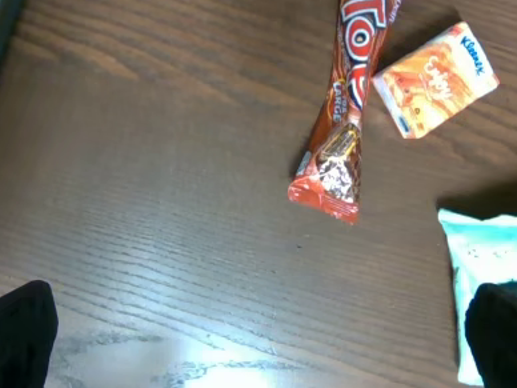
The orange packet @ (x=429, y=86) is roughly 5.2 centimetres across.
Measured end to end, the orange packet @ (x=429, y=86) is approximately 7.5 centimetres.
